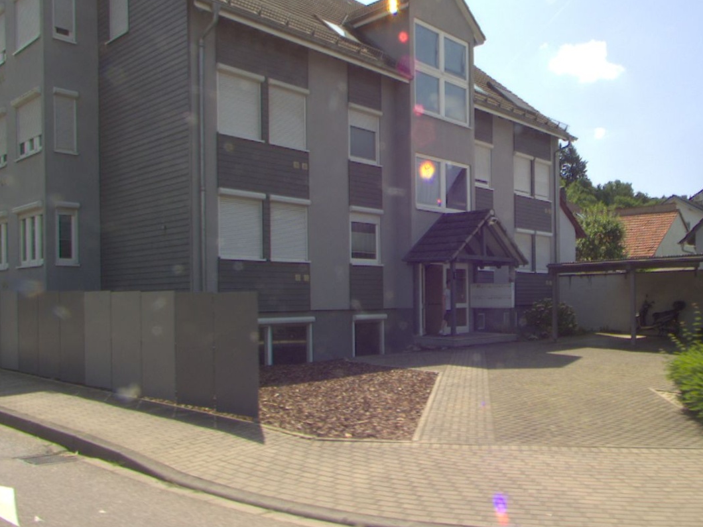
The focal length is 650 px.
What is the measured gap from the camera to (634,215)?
45.9m

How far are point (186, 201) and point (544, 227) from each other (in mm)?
14057

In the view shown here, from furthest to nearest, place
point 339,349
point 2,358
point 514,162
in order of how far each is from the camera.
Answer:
1. point 514,162
2. point 339,349
3. point 2,358

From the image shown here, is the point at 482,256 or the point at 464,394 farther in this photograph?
the point at 482,256

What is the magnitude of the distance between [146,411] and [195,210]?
658 centimetres

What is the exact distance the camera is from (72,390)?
10508 mm

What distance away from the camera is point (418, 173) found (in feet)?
60.4

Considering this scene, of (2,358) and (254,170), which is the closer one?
(2,358)

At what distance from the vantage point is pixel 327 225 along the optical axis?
665 inches

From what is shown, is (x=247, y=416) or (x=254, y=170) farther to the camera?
(x=254, y=170)

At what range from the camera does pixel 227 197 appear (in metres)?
15.1

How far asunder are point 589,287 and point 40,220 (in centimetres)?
1742

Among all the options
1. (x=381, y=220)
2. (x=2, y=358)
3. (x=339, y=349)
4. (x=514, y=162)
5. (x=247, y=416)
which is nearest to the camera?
(x=247, y=416)

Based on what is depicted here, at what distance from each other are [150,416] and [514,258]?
12.9 m

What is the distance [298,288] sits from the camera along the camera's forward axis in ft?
53.0

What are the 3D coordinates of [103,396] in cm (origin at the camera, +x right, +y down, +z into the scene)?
(-347, 183, 986)

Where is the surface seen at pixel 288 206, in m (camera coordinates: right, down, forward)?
(-1.43, -1.31, 16.17)

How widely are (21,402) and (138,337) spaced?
66.0 inches

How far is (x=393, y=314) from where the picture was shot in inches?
723

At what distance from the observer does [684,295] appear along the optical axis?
20.5 metres

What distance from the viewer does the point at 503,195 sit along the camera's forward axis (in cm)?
2207

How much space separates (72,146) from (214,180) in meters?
4.71

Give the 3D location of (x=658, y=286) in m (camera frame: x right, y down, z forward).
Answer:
(10.60, 0.75, 21.26)
